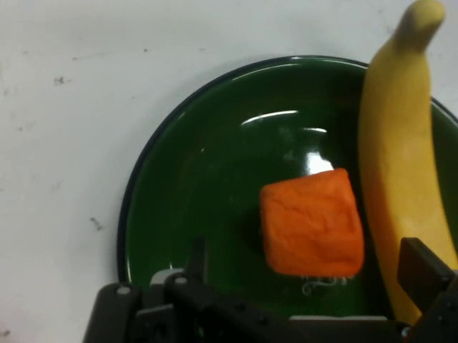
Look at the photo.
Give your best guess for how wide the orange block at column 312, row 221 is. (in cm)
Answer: 4.9 centimetres
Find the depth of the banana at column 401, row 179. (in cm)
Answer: 23.7 centimetres
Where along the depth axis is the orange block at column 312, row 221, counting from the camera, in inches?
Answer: 8.5 inches
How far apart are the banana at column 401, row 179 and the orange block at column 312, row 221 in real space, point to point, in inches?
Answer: 2.4 inches
